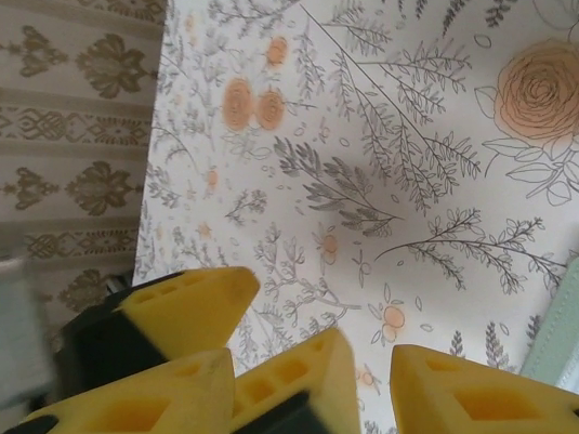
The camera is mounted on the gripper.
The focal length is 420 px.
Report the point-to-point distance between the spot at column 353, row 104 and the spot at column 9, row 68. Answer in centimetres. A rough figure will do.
35
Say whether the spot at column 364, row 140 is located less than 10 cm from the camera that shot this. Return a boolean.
False
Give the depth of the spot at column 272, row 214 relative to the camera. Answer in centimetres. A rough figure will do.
30
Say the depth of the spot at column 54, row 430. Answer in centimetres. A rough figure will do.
6
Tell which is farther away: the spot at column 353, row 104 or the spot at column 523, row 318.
spot at column 353, row 104
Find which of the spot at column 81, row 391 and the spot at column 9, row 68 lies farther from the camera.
spot at column 9, row 68
